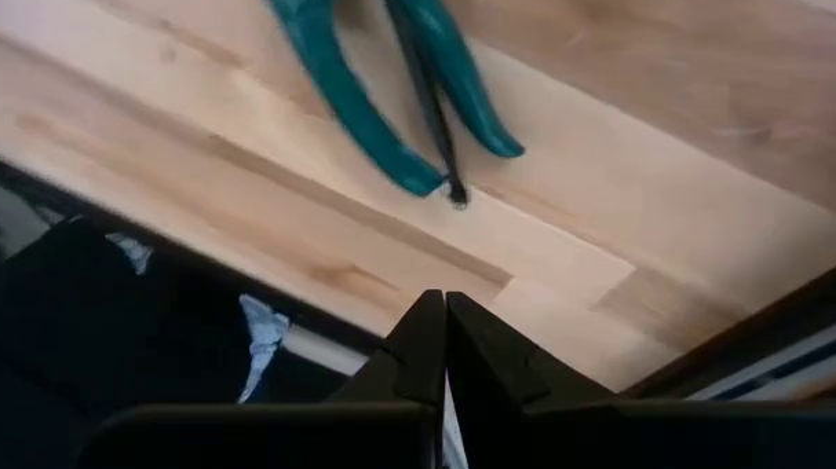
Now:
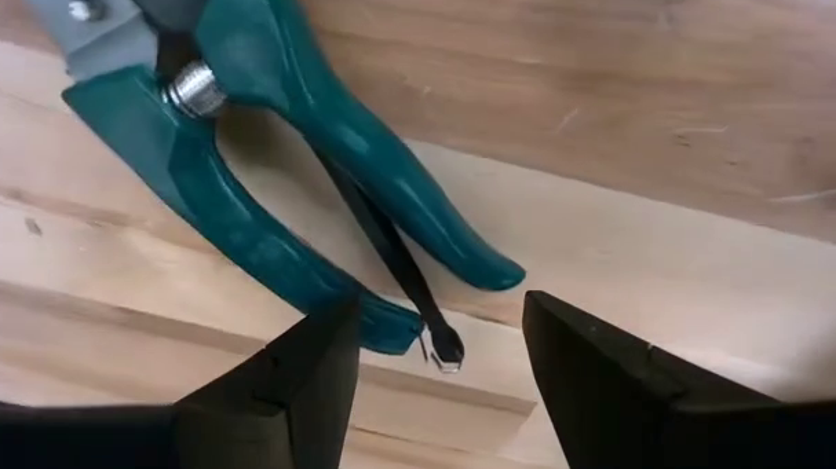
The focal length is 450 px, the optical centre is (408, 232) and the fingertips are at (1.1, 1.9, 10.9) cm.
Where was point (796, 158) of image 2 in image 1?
[731, 100]
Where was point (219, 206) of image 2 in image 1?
[323, 45]
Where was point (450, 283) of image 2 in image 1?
[471, 152]
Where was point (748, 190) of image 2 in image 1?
[694, 118]
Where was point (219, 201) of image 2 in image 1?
[325, 41]
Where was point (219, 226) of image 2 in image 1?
[318, 59]
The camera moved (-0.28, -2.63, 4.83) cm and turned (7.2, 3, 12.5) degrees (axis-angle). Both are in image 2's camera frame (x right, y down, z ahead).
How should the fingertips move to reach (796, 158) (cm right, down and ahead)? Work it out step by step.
Match in image 1: (731, 100)
Lens distortion: small
Corrected for the turn = (731, 100) rotated by (-7.2, -3, -12.5) degrees = (659, 103)
Parallax in x = 659 - 796 = -137 px
Pixels from centre = 659 - 408 = 251 px
Depth = (focal length × move right - pixels from centre × move ahead) / parallax = (450 × (-0.28) - 251 × 4.83) / (-137) = (-126 - 1212.33) / (-137) = -1338.33 / (-137) = 9.8 cm
Right of the camera ≈ 8.6 cm
Down from the camera ≈ -1.6 cm
From the fingertips = (right, down, depth) - fingertips = (8.6, -1.6, 9.8) - (1.1, 1.9, 10.9) = (7.5, -3.5, -1.1) cm
Between the fingers? no
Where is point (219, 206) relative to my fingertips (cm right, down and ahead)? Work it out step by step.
Match in image 1: (323, 45)
Lens distortion: small
Corrected for the turn = (323, 45) rotated by (-7.2, -3, -12.5) degrees = (271, 130)
Parallax in y = 130 - 206 = -76 px
Pixels from centre = 130 - 232 = -102 px
Depth = (focal length × move down - pixels from centre × move ahead) / parallax = (450 × (-2.63) - (-102) × 4.83) / (-76) = (-1183.5 - (-492.66)) / (-76) = -690.84 / (-76) = 9.1 cm
Right of the camera = (x - centre x) × depth / focal length = (219 - 408) × 9.1 / 450 = -3.8 cm
Down from the camera = (y - centre y) × depth / focal length = (206 - 232) × 9.1 / 450 = -0.5 cm
From the fingertips = (right, down, depth) - fingertips = (-3.8, -0.5, 9.1) - (1.1, 1.9, 10.9) = (-4.9, -2.4, -1.8) cm
Between the fingers? no
